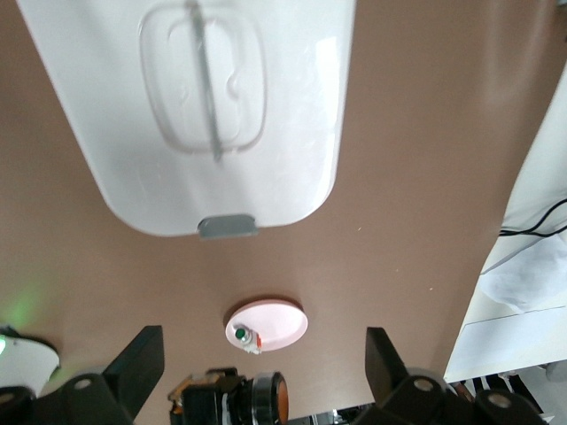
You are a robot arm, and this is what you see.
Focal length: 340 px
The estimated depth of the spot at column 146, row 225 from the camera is 365 millimeters.
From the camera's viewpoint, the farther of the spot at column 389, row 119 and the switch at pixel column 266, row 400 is the spot at column 389, row 119.
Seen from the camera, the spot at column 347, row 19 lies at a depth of 265 millimeters.
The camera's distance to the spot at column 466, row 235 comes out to 694 millimeters.
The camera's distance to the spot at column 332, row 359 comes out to 952 millimeters.
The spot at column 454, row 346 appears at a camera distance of 1019 millimeters.
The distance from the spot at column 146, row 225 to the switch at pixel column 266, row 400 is 212 millimeters.
